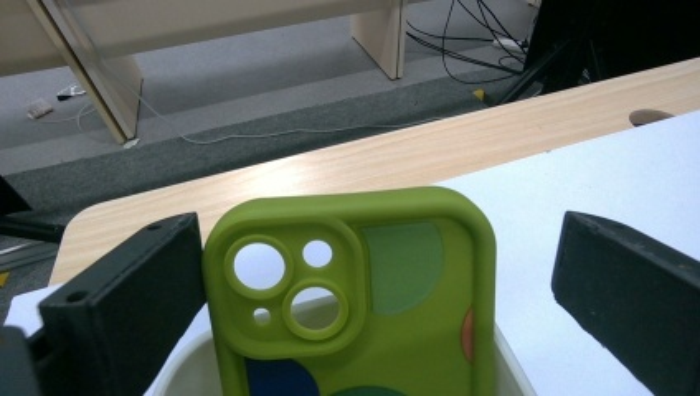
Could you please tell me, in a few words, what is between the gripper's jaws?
A phone case
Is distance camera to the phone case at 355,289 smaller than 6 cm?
no
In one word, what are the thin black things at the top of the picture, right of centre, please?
Cables
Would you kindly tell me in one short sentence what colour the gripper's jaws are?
The gripper's jaws are black.
